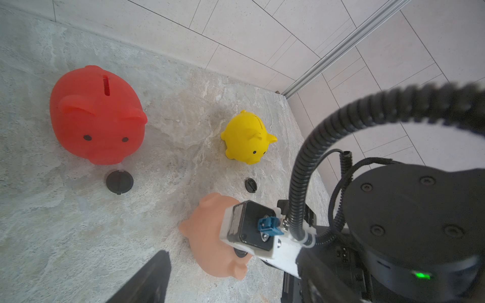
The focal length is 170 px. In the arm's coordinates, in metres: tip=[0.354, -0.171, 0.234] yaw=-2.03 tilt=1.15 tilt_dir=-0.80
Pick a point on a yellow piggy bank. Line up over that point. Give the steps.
Yellow piggy bank: pixel (246, 137)
Spot straight below the gripper: (143, 267)
Error right in the image ~ 0.131 m
Error up in the image ~ 0.230 m
Image right, in the arm's axes = (cos(yaw), sin(yaw)) = (cos(-2.03), sin(-2.03)) = (-0.443, -0.896)
Image up, in the arm's axes = (-sin(yaw), cos(yaw)) = (0.896, -0.443)
Move = error right * image right + error up * image up = 0.131 * (-0.443, -0.896) + 0.230 * (0.896, -0.443) = (0.148, -0.219) m
Target = tip + move = (0.354, -0.171) + (0.148, -0.219) = (0.502, -0.390) m
Distance to move = sqrt(0.148**2 + (-0.219)**2) = 0.264 m
Already lined up (within 0.02 m)? 0.264 >= 0.02, so no
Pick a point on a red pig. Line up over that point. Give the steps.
Red pig: pixel (98, 117)
Spot straight below the gripper: (143, 267)
Error right in the image ~ -0.105 m
Error up in the image ~ 0.132 m
Image right, in the arm's axes = (cos(yaw), sin(yaw)) = (cos(-2.03), sin(-2.03)) = (-0.443, -0.896)
Image up, in the arm's axes = (-sin(yaw), cos(yaw)) = (0.896, -0.443)
Move = error right * image right + error up * image up = -0.105 * (-0.443, -0.896) + 0.132 * (0.896, -0.443) = (0.165, 0.036) m
Target = tip + move = (0.354, -0.171) + (0.165, 0.036) = (0.519, -0.135) m
Distance to move = sqrt(0.165**2 + 0.036**2) = 0.169 m
Already lined up (within 0.02 m)? 0.169 >= 0.02, so no
